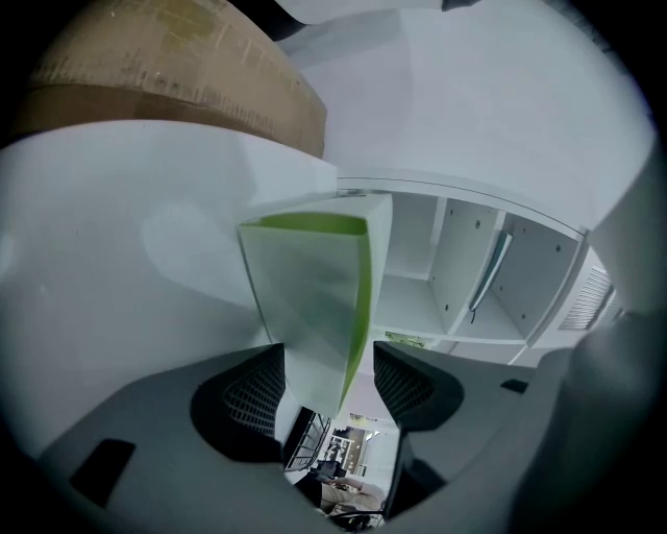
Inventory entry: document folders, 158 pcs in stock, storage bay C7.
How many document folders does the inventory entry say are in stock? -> The entry says 158 pcs are in stock.
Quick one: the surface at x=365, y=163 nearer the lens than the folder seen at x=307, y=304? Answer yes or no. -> no
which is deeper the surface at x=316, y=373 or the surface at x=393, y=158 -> the surface at x=393, y=158
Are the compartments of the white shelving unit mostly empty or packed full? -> The compartments are mostly empty.
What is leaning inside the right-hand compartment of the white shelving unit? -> A thin, flat item
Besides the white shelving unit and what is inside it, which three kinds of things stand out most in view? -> Cardboard box, green-and-white folder, black gripper fingers
